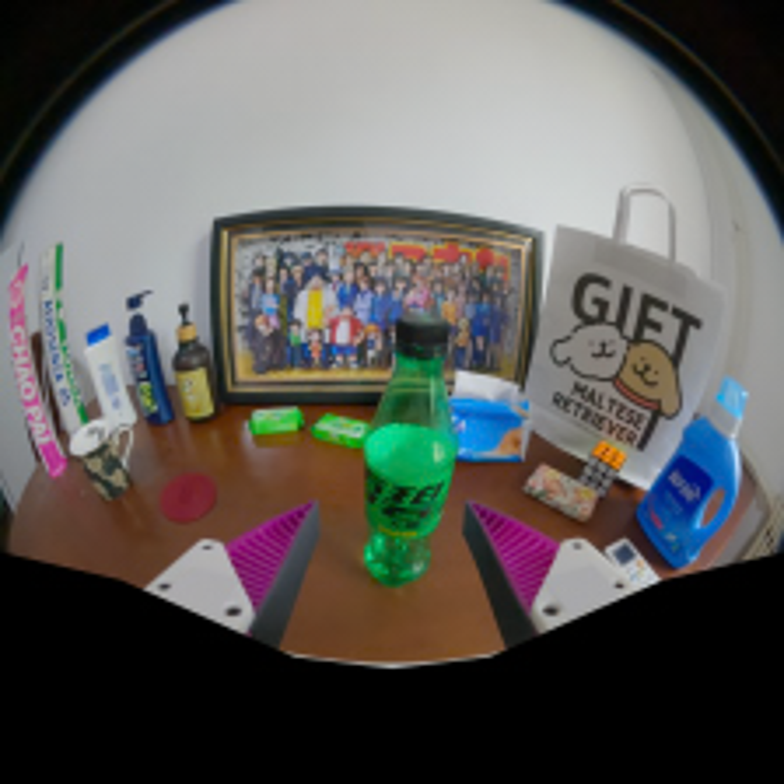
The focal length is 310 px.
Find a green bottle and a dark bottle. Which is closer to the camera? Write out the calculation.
Green bottle: pixel (411, 442), depth: about 17.6 cm
Dark bottle: pixel (190, 362), depth: about 42.2 cm
Depths: 17.6 < 42.2
Closer to the camera: green bottle
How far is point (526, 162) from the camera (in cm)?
47.5
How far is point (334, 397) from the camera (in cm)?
54.2
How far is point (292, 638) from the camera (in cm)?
19.0
